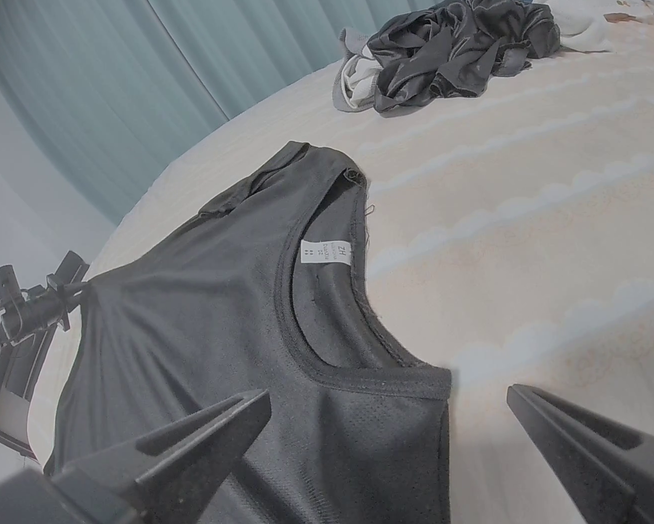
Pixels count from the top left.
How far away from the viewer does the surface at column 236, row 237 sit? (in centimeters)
Close to 26.2 cm.
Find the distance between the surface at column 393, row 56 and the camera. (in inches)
10.5 in from the camera.
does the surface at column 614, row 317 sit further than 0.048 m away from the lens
Yes.
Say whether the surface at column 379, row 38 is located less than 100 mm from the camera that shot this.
No.
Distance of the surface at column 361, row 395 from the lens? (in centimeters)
10.8 cm or so.
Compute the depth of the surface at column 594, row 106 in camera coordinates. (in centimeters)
13.6 cm or so.
